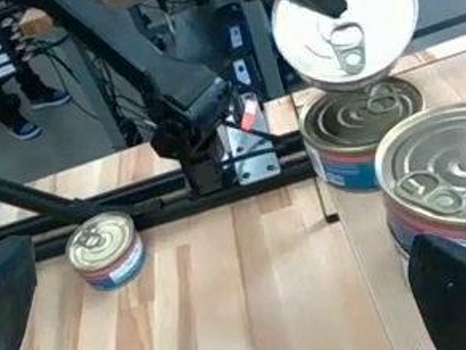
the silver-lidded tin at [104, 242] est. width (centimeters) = 7.9
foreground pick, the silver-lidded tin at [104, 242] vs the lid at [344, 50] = lid
